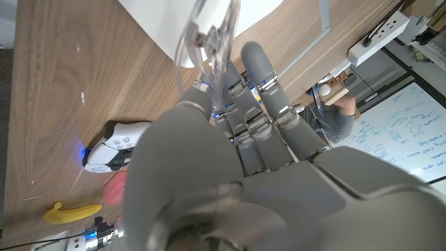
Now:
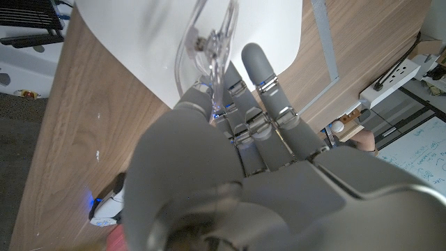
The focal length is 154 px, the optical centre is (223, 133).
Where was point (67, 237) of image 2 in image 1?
[63, 186]
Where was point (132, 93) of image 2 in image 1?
[113, 22]
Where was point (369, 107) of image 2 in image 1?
[356, 66]
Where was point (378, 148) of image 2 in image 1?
[359, 113]
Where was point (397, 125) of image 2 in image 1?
[379, 91]
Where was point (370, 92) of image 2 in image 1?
[358, 48]
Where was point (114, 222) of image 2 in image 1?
[109, 169]
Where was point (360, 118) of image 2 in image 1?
[346, 82]
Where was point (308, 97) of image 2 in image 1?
[298, 49]
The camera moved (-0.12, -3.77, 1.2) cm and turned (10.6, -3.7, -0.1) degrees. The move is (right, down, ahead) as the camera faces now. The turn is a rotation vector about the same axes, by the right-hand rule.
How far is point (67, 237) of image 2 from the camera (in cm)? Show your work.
In image 1: (63, 186)
Lens distortion: small, but non-square pixels can throw off triangulation
Depth by eye: about 39.1 cm
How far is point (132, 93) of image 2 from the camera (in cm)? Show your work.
In image 1: (113, 22)
Lens distortion: small, but non-square pixels can throw off triangulation
Depth by eye: about 20.0 cm
